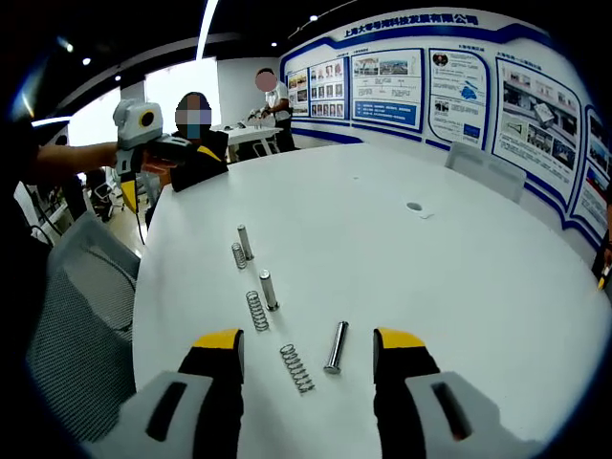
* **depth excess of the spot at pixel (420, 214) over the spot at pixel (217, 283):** 0.141 metres
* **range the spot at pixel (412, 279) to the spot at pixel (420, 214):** 0.211 metres
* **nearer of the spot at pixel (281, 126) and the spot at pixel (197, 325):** the spot at pixel (197, 325)
